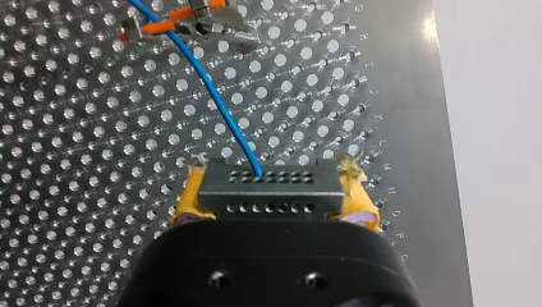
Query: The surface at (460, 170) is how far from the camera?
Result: 35.2 cm.
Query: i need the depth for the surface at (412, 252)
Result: 35.5 cm.
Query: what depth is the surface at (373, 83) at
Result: 32.0 cm.
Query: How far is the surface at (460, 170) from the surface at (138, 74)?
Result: 30.0 cm.
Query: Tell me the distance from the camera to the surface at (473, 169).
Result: 35.3 cm.
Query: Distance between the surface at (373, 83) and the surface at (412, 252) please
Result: 15.8 cm.
